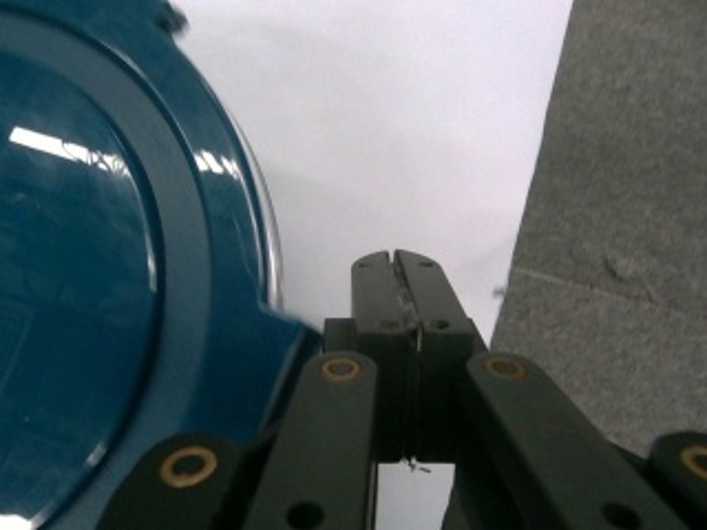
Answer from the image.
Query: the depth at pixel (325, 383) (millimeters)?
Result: 69 mm
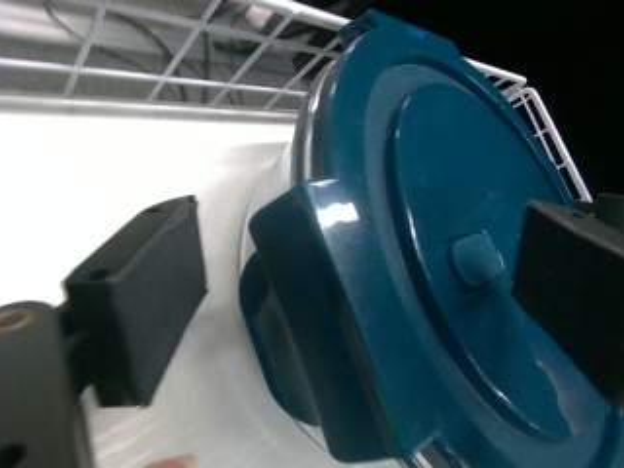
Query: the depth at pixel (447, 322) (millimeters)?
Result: 83 mm
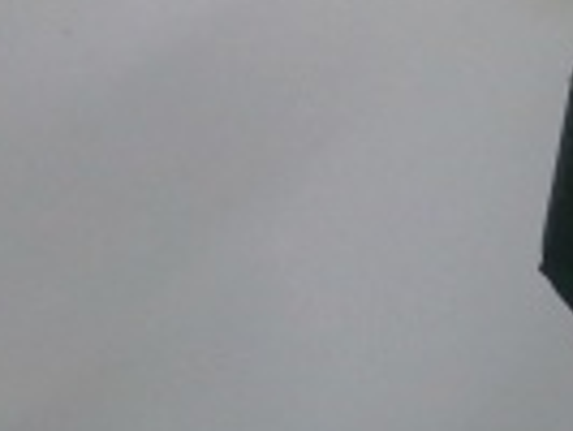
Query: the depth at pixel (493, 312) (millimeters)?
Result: 214 mm
